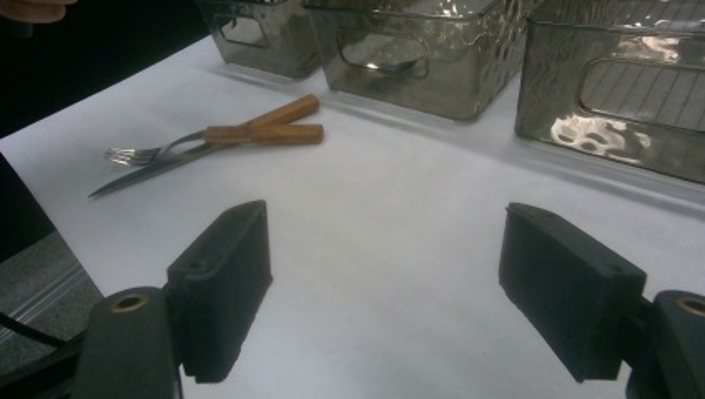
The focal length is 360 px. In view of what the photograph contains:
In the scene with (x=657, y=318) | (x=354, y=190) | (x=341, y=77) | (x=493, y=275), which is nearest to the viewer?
(x=657, y=318)

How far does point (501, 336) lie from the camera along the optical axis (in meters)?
0.156

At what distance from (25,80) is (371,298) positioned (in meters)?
1.124

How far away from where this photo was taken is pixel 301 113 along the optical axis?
0.313 m

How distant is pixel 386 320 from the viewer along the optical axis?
17.2 cm

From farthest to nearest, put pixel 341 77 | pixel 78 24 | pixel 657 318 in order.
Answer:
pixel 78 24 > pixel 341 77 > pixel 657 318

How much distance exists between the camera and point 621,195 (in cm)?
19.5

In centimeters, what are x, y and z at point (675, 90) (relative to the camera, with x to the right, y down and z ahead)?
(15.1, -5.1, 16.8)

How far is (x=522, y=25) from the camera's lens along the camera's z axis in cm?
26.6

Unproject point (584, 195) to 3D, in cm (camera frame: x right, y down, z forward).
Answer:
(13.0, -0.2, 20.0)

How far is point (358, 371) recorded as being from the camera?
15.8 centimetres

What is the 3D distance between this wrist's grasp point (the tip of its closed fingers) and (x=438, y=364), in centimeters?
8.1

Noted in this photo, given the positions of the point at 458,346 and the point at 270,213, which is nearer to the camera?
the point at 458,346

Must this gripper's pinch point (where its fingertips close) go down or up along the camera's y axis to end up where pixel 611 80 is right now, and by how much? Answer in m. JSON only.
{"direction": "up", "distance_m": 0.067}

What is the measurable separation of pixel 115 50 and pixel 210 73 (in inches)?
29.37

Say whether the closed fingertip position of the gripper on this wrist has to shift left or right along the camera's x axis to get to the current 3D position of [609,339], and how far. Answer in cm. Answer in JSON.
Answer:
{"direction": "right", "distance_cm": 4.0}

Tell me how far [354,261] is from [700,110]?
18.0cm

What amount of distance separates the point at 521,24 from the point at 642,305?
10.07 inches

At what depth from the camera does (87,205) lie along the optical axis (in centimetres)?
28.8

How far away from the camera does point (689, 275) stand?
158 mm

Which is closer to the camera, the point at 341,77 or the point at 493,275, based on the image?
the point at 493,275

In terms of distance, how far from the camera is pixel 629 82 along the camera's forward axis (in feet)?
0.582

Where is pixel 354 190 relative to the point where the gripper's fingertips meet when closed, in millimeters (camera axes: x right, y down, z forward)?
(-7, -13, 128)

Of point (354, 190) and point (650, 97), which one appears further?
point (354, 190)

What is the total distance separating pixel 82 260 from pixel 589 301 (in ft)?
0.949

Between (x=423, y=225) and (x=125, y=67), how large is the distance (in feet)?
3.592

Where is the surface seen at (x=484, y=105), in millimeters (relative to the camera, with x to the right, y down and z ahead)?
(98, -69, 266)
